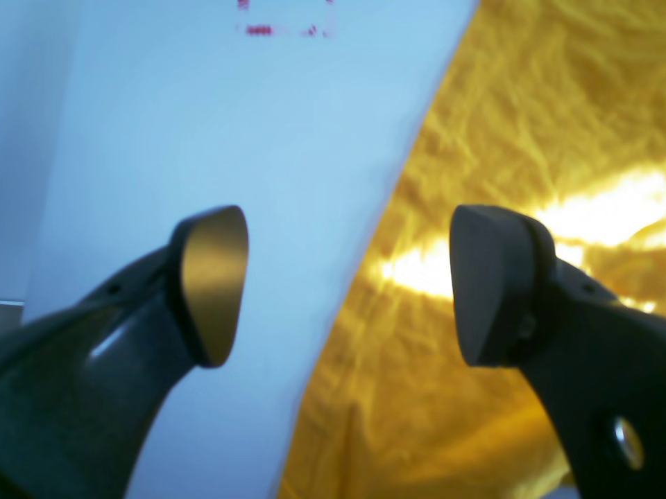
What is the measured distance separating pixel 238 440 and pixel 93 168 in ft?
0.819

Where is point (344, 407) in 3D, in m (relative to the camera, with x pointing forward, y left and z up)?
(0.251, -0.008, -0.106)

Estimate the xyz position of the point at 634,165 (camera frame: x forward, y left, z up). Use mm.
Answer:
(243, -206, 58)

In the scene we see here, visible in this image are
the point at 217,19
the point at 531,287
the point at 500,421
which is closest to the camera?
the point at 531,287

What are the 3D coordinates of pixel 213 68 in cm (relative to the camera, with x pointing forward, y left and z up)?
(32.1, 9.9, 15.1)

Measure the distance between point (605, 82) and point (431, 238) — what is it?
16.8 cm

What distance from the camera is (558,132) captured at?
0.257m

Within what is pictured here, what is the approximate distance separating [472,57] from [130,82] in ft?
0.929

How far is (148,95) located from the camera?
1.079ft

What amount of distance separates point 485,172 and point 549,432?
176mm

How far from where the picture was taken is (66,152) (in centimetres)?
33.6

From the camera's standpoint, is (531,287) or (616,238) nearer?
(531,287)

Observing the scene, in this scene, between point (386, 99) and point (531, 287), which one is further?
point (386, 99)

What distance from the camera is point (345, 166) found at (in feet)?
0.933

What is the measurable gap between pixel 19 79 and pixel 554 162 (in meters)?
0.500

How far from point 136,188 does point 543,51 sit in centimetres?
33.3

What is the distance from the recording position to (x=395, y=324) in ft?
0.835

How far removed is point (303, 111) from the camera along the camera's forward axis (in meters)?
0.298

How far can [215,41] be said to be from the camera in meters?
0.326

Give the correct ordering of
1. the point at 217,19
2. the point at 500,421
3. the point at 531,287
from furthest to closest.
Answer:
the point at 217,19 → the point at 500,421 → the point at 531,287

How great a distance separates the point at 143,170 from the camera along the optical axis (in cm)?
31.8

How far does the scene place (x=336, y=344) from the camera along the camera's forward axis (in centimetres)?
26.1

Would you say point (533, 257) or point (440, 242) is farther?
point (440, 242)
